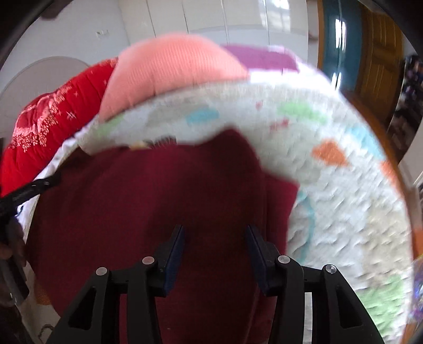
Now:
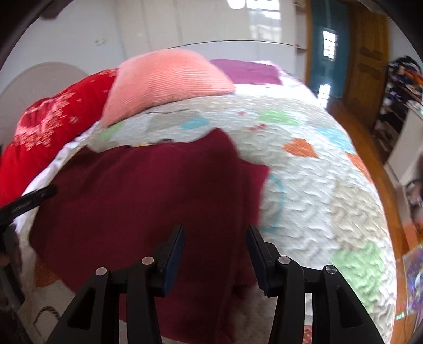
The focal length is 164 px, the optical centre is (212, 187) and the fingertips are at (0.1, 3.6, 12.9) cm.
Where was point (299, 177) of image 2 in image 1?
[330, 195]
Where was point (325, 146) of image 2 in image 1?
[355, 152]
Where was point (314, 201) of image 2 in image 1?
[346, 229]
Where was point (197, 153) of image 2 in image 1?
[206, 157]
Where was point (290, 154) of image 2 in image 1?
[319, 162]
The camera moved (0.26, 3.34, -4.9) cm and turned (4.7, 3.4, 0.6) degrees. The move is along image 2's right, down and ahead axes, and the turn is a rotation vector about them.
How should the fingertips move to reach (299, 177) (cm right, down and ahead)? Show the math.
Match in image 1: (330, 195)
Lens distortion: too large to triangulate
Estimated depth ≈ 19.7 cm
Right of the camera ≈ 11.7 cm
Down from the camera ≈ -1.4 cm
Offset = (right, down, depth) - fingertips = (11.7, -1.4, 19.7) - (0.1, 3.6, 12.9) = (11.6, -5.0, 6.8) cm
Is that point where the fingertips would close? no
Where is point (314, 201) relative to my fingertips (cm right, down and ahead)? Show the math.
Match in image 1: (346, 229)
Lens distortion: too large to triangulate
Estimated depth ≈ 17.1 cm
Right of the camera ≈ 12.5 cm
Down from the camera ≈ 1.7 cm
Offset = (right, down, depth) - fingertips = (12.5, 1.7, 17.1) - (0.1, 3.6, 12.9) = (12.4, -1.9, 4.2) cm
Is that point where the fingertips would close? no
